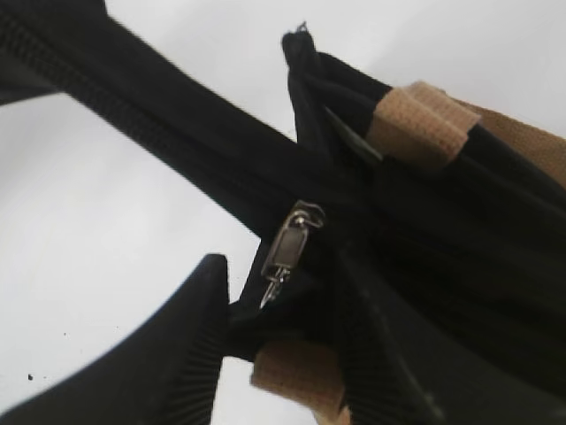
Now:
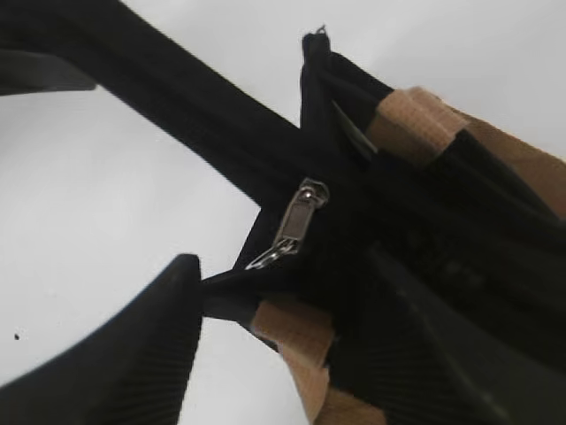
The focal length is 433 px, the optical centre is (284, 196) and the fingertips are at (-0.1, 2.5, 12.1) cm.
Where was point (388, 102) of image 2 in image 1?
[386, 103]
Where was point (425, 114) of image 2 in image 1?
[430, 113]
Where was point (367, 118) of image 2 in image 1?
[365, 123]
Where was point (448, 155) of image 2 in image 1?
[463, 159]
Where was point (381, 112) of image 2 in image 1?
[379, 115]
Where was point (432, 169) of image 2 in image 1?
[446, 175]
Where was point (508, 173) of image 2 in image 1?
[534, 172]
